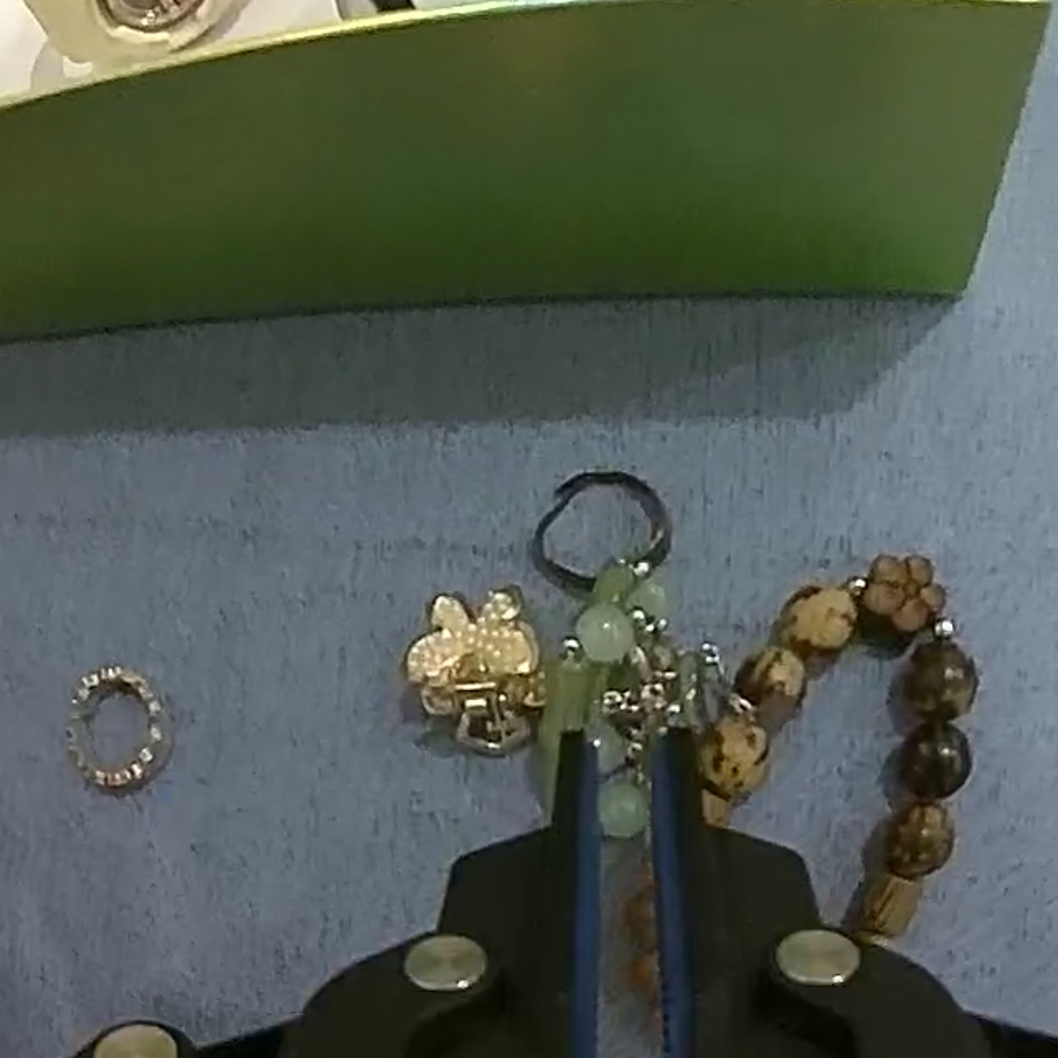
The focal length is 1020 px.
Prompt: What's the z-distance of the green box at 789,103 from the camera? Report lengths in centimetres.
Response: 12.3

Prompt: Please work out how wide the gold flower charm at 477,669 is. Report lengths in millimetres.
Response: 20

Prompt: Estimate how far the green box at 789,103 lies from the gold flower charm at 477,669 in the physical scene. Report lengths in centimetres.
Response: 9.1

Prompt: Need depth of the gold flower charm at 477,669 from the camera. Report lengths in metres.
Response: 0.148

